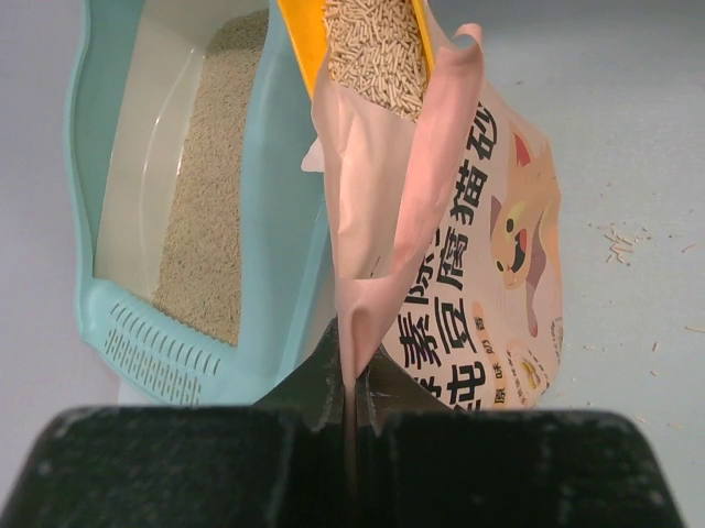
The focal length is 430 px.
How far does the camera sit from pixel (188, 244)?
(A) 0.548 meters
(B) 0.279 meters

A

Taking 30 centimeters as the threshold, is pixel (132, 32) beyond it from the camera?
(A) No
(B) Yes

B

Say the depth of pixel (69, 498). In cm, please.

3.0 centimeters

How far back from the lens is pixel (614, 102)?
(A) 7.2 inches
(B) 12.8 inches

B

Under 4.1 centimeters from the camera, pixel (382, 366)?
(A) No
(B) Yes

A

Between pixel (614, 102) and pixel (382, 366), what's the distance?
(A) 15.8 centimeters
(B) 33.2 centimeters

B

